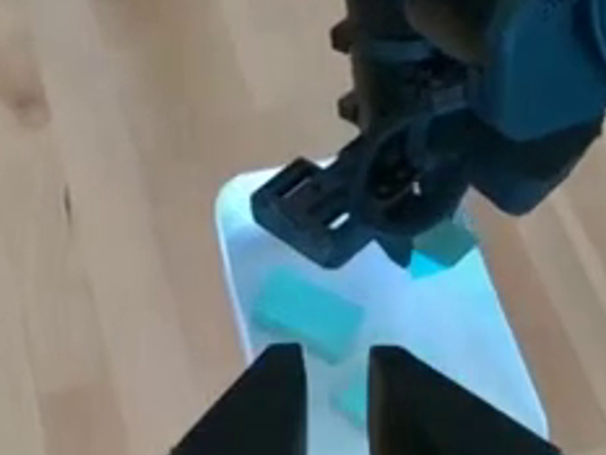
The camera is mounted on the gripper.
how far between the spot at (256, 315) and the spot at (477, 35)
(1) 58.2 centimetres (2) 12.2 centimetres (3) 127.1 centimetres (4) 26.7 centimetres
(4) 26.7 centimetres
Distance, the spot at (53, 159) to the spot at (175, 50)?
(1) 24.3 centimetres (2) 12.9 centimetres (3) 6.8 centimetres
(2) 12.9 centimetres
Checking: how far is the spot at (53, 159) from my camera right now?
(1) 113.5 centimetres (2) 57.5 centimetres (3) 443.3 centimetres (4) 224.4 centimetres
(2) 57.5 centimetres
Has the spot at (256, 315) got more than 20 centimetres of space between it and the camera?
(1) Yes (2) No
(1) Yes
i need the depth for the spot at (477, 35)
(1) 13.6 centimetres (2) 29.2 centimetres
(2) 29.2 centimetres
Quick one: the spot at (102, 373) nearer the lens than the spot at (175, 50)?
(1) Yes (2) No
(1) Yes
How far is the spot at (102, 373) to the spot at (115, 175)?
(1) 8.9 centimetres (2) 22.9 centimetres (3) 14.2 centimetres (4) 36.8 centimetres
(3) 14.2 centimetres
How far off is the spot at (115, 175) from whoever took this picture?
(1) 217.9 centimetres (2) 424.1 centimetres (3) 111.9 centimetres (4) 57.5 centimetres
(4) 57.5 centimetres
